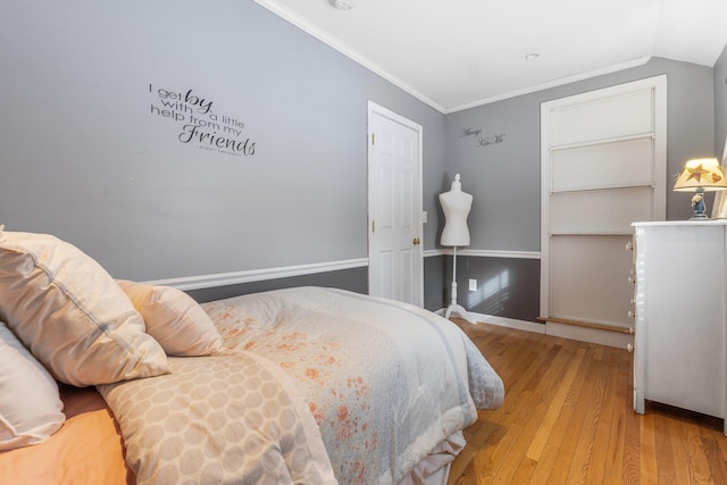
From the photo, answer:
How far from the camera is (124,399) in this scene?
0.64 metres

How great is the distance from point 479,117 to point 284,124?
7.59ft

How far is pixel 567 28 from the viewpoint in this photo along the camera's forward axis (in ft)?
7.25

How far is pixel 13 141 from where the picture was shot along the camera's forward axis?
1162 millimetres

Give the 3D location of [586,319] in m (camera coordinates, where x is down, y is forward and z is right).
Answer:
(0.71, 2.89, 2.04)

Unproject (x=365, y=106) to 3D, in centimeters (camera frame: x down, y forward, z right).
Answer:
(-113, 262, 1)

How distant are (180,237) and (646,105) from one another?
3.56 meters

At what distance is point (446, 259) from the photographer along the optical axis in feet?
12.2

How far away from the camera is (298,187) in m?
2.12

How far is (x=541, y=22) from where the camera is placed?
7.01 ft

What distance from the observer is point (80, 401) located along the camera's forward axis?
691 mm

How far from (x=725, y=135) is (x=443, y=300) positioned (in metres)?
2.57

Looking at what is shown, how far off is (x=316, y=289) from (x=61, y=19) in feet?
5.21

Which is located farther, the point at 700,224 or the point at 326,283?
the point at 326,283

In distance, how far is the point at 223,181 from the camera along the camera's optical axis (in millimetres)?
1743

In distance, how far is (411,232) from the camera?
3.17 m

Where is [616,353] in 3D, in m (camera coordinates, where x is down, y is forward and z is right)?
(0.90, 2.56, 2.04)

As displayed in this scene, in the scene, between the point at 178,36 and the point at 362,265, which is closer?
the point at 178,36

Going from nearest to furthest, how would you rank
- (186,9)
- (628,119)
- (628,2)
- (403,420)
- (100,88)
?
(403,420) < (100,88) < (186,9) < (628,2) < (628,119)

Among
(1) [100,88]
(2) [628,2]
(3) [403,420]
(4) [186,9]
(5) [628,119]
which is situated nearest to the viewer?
(3) [403,420]

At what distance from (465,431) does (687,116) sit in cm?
284

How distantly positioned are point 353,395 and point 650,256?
71.7 inches
